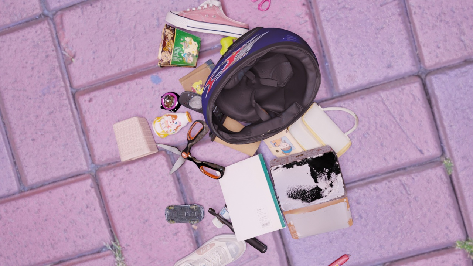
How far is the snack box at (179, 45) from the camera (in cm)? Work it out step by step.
Opposite edges: (159, 45), (200, 45)
Actual size parallel to the image plane ≈ 11.5 cm
Size in the image = 200 − 159 = 41 px
Focal length ≈ 340 px
Distance from the camera = focal length × actual size / size in the image = 340 × 11.5 / 41 = 95.4 cm
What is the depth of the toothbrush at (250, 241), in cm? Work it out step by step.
Opposite edges: (208, 209), (266, 250)
Actual size parallel to the image plane ≈ 20.2 cm
Size in the image = √((266 − 208)² + (250 − 209)²) = 71 px
Distance from the camera = focal length × actual size / size in the image = 340 × 20.2 / 71 = 96.7 cm
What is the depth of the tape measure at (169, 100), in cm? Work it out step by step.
Opposite edges: (172, 91), (172, 112)
Actual size parallel to the image plane ≈ 5.9 cm
Size in the image = 112 − 91 = 21 px
Distance from the camera = focal length × actual size / size in the image = 340 × 5.9 / 21 = 95.5 cm
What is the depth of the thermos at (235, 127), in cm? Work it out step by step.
Opposite edges: (222, 126), (260, 144)
Actual size parallel to the image plane ≈ 11.8 cm
Size in the image = √((260 − 222)² + (144 − 126)²) = 42 px
Distance from the camera = focal length × actual size / size in the image = 340 × 11.8 / 42 = 95.5 cm
